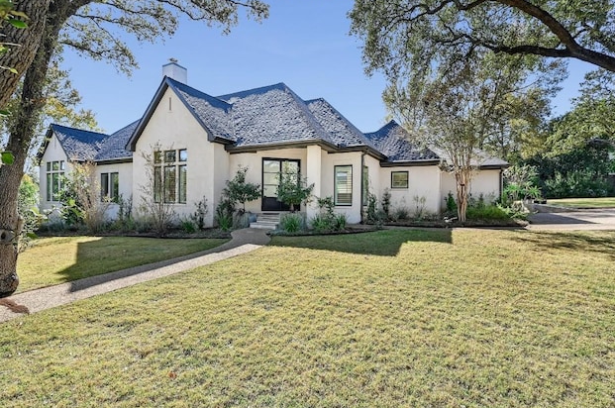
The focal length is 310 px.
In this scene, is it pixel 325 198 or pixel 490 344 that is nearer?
pixel 490 344

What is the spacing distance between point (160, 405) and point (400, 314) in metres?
3.47

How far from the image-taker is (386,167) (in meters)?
19.0

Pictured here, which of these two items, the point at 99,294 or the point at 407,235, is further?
the point at 407,235

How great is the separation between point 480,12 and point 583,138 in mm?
10677

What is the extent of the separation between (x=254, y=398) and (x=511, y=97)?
54.9 ft

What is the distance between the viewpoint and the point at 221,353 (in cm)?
395

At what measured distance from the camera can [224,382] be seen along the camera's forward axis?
3418 mm

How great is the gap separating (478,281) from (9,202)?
9374 millimetres

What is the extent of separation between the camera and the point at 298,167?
15.4 metres

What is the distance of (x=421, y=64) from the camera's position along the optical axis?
1298 centimetres

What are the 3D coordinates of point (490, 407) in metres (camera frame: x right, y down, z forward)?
(1.79, 1.99, 3.08)

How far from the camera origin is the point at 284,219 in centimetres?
1297

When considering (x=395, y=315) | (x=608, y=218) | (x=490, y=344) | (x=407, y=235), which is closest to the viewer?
(x=490, y=344)

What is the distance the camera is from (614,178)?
39.4m

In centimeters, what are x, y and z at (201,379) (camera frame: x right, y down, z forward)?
(-116, 192, 346)

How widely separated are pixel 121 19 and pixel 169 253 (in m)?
8.40

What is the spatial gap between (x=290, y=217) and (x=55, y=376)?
9.69m

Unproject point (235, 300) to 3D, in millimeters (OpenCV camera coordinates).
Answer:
(-1262, 1685, 5520)

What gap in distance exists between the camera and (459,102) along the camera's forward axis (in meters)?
14.0

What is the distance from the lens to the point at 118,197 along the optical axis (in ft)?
58.7

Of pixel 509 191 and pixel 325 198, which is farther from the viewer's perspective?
pixel 509 191

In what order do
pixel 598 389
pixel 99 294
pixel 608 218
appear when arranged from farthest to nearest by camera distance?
1. pixel 608 218
2. pixel 99 294
3. pixel 598 389
